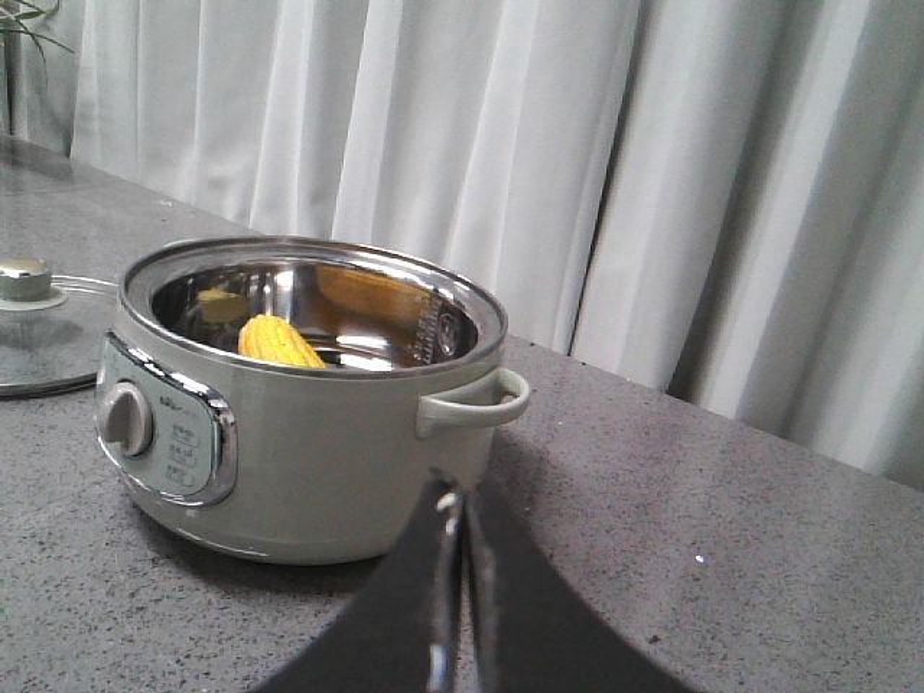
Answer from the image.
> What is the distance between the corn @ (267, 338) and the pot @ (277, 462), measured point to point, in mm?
About 122 millimetres.
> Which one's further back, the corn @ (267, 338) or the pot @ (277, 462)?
The corn.
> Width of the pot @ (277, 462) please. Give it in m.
About 0.223 metres.
